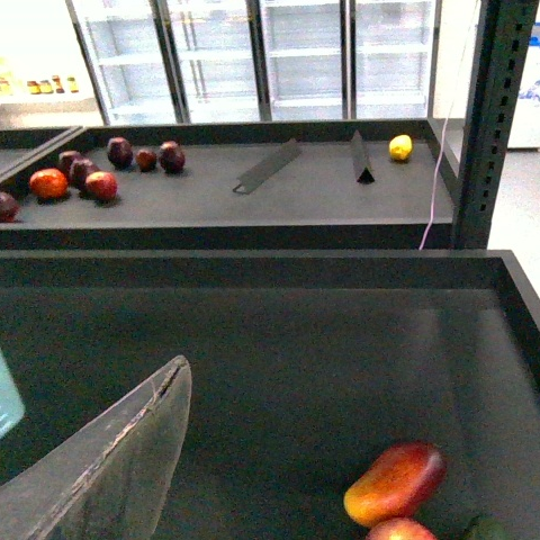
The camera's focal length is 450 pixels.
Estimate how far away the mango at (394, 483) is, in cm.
45.7
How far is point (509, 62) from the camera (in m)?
0.631
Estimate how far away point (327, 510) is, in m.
0.470
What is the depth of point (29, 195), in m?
1.207
